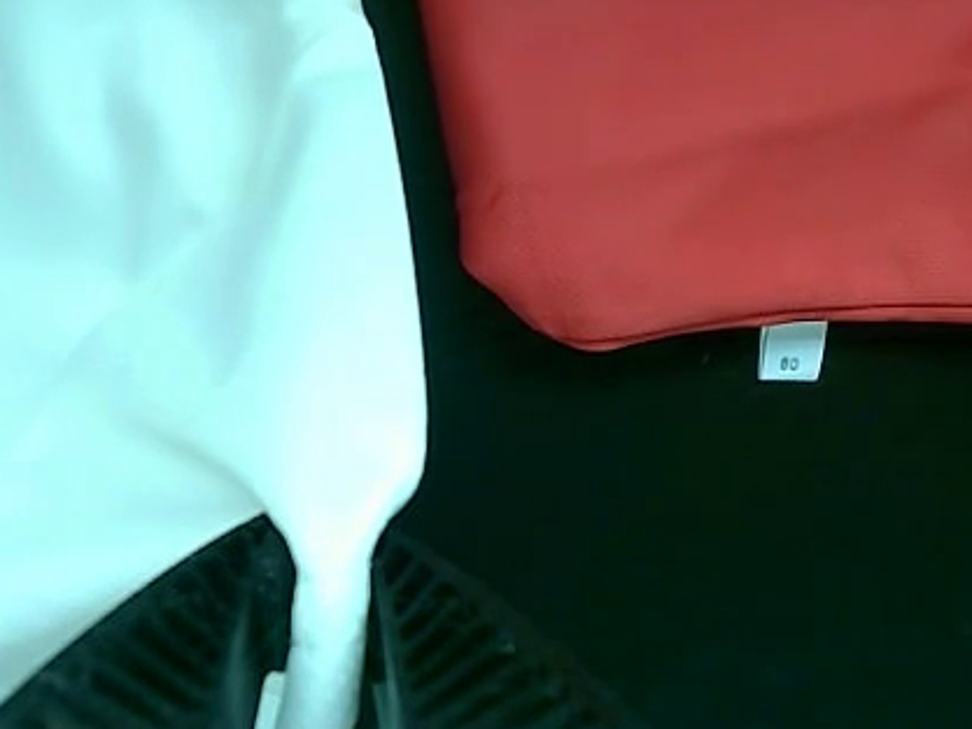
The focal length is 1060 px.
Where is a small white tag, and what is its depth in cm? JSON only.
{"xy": [784, 348], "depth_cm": 24.7}
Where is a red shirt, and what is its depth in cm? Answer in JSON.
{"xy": [740, 85], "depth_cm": 21.7}
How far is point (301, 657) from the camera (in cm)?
12.3
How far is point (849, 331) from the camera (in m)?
0.25
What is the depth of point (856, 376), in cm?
25.0
